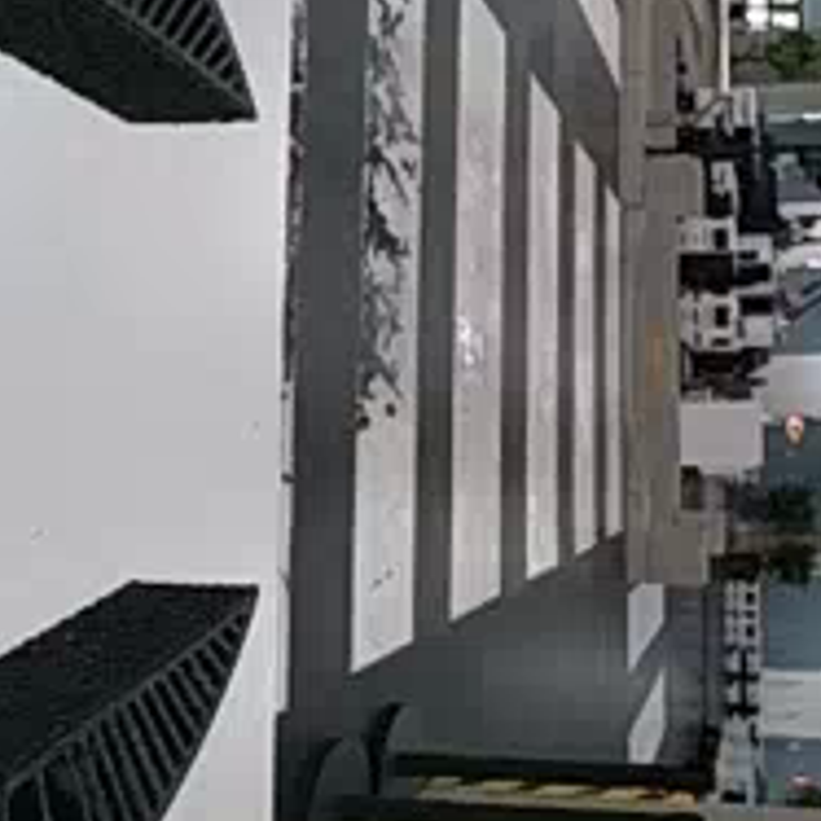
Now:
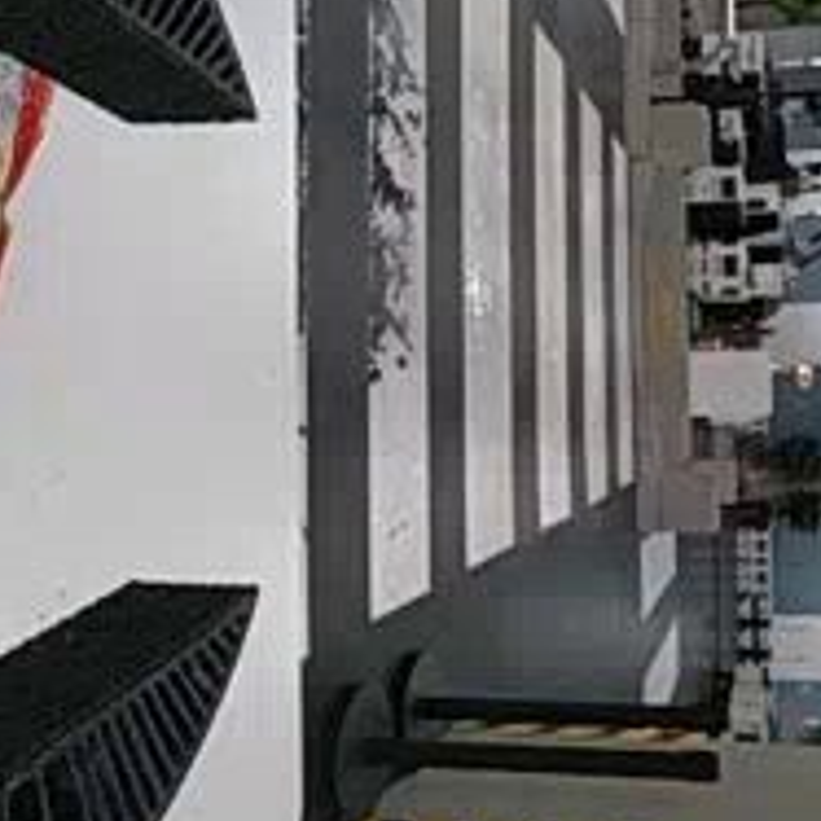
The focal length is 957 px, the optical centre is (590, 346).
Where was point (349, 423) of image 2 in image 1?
[334, 473]
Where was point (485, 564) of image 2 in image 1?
[468, 616]
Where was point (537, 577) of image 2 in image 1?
[521, 629]
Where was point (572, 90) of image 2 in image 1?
[567, 141]
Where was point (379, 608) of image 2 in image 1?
[360, 661]
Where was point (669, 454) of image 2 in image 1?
[658, 504]
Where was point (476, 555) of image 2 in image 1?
[460, 607]
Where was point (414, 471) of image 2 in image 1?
[400, 521]
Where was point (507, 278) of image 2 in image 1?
[498, 327]
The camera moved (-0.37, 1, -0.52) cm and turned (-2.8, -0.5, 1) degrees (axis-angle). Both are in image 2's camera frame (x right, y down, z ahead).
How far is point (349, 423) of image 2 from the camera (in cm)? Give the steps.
Same point in image 1: (334, 473)
Lens distortion: small
Without the rotation = (334, 473) rotated by (2.8, 0.5, -1) degrees = (346, 430)
Shift in y = 430 − 423 = 7 px, too small to triangulate
Estimated depth ≈ 235.1 cm
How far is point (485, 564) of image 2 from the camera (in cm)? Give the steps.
Same point in image 1: (468, 616)
Lens distortion: small
Without the rotation = (468, 616) rotated by (2.8, 0.5, -1) degrees = (482, 568)
Shift in y = 568 − 564 = 4 px, too small to triangulate
Estimated depth ≈ 336.8 cm
